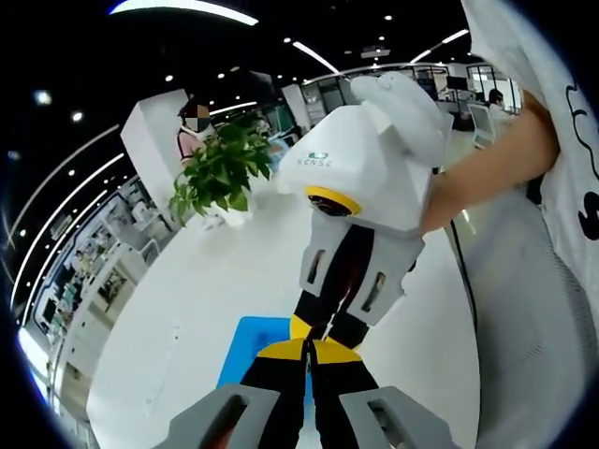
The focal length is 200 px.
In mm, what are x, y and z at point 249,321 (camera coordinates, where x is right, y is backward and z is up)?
(-100, -293, -127)

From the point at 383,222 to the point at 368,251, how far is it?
4.5 centimetres

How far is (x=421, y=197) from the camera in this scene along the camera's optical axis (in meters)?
0.082

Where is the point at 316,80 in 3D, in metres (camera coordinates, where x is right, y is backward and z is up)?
(0.164, -4.348, 4.757)

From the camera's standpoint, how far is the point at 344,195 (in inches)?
3.10

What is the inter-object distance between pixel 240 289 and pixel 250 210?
0.343 m

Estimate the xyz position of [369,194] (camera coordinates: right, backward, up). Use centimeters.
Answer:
(2.3, -7.3, 1.9)

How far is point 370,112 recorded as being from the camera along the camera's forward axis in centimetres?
7.1

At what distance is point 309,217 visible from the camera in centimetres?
56.0

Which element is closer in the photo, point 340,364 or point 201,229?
point 340,364

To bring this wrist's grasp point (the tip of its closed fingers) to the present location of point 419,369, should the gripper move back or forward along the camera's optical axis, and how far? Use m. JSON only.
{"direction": "forward", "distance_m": 0.076}

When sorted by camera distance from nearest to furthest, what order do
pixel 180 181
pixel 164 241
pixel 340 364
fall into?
pixel 340 364, pixel 180 181, pixel 164 241

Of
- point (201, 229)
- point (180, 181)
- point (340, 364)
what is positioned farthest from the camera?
point (201, 229)

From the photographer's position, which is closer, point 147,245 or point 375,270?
point 375,270

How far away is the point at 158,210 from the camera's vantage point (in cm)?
219.9

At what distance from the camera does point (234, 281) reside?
456 millimetres

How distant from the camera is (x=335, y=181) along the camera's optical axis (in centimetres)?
7.4

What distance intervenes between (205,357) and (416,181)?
0.429 m

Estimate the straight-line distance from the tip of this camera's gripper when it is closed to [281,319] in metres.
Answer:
0.171

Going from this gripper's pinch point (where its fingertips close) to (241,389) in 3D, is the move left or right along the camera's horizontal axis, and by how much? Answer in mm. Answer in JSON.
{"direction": "left", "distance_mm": 27}

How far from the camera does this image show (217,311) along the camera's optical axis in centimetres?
39.3

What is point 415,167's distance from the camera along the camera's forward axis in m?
0.079

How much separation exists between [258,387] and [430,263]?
347mm

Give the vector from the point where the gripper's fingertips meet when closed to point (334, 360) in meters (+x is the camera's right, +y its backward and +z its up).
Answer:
(0.008, 0.033, 0.002)

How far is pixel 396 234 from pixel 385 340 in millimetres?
203

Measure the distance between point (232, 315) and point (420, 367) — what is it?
1.170 ft
